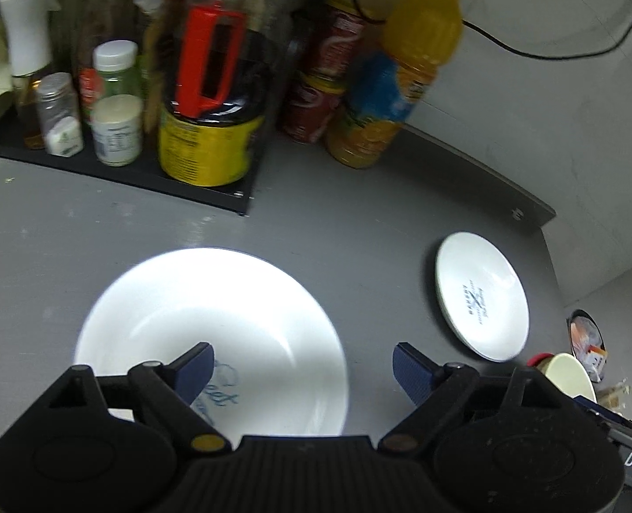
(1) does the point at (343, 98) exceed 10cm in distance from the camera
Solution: yes
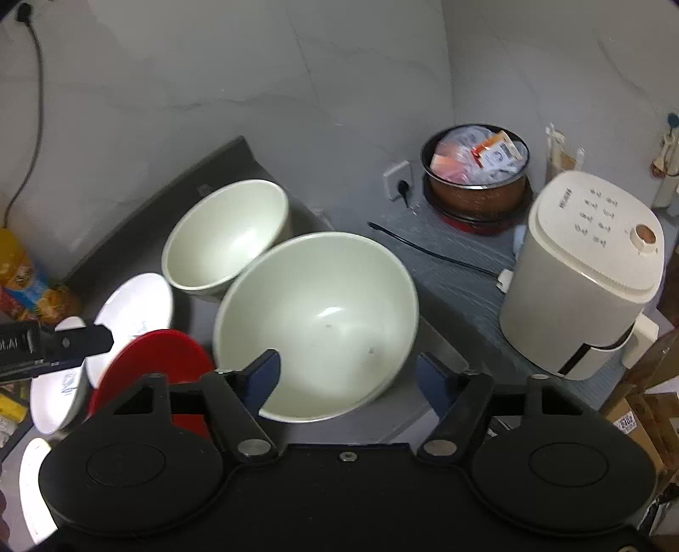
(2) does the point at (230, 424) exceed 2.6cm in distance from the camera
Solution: yes
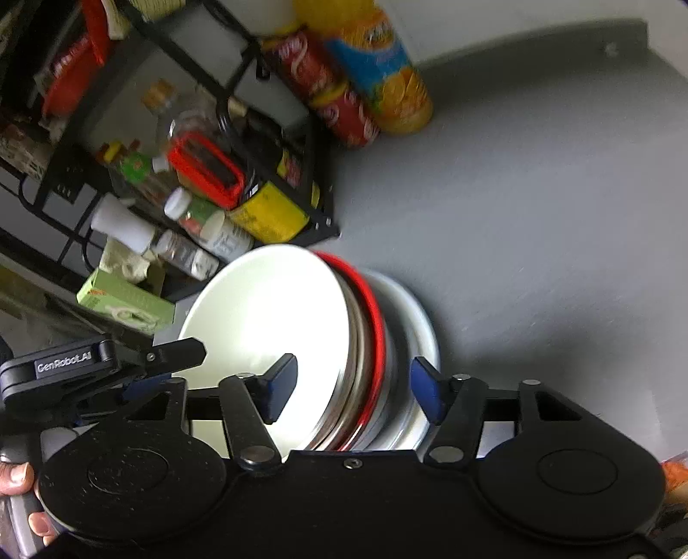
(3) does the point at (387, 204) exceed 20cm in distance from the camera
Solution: yes
